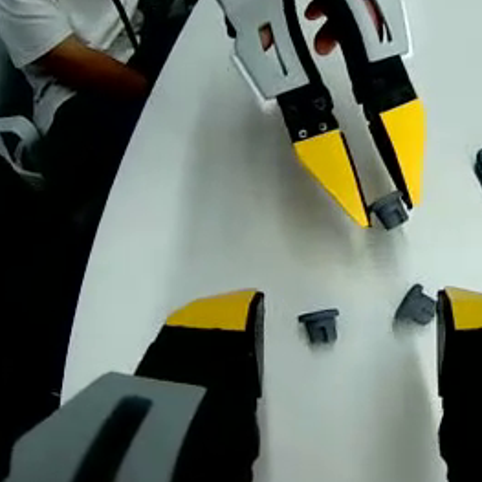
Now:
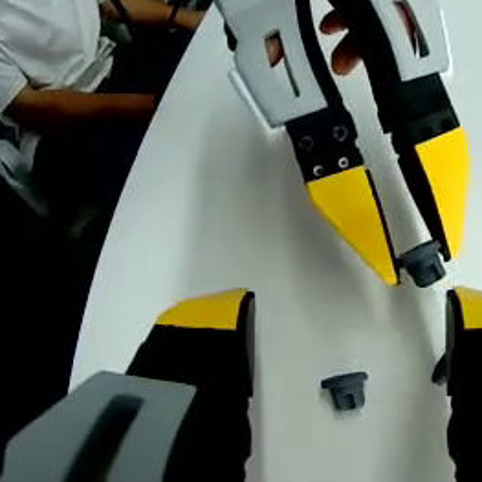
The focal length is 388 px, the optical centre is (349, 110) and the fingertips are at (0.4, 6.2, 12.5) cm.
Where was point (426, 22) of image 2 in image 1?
[389, 14]
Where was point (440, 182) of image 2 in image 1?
[401, 143]
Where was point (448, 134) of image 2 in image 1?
[407, 104]
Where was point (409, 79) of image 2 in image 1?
[376, 60]
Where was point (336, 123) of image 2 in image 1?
[316, 96]
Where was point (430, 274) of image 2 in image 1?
[394, 217]
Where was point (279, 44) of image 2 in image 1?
[270, 33]
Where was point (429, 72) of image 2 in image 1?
[392, 54]
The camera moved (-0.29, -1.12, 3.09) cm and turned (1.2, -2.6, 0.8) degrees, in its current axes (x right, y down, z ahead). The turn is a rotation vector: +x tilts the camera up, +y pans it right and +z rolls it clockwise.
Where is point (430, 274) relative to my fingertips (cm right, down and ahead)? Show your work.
In image 1: (394, 217)
Lens distortion: too large to triangulate
Estimated depth ≈ 13.1 cm
Right of the camera ≈ 3.0 cm
Down from the camera ≈ 6.0 cm
From the fingertips = (right, down, depth) - fingertips = (3.0, 6.0, 13.1) - (0.4, 6.2, 12.5) = (2.6, -0.2, 0.6) cm
Would closing now pinch that exact spot? maybe
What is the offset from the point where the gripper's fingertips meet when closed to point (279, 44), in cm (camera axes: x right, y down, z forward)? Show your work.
In image 1: (270, 33)
Lens distortion: too large to triangulate
Estimated depth ≈ 13.9 cm
Right of the camera = (x - centre x) × depth / focal length = (279 - 349) × 13.9 / 388 = -2.5 cm
Down from the camera = (y - centre y) × depth / focal length = (44 - 110) × 13.9 / 388 = -2.4 cm
From the fingertips = (right, down, depth) - fingertips = (-2.5, -2.4, 13.9) - (0.4, 6.2, 12.5) = (-2.9, -8.6, 1.4) cm
Would closing now pinch that exact spot? no
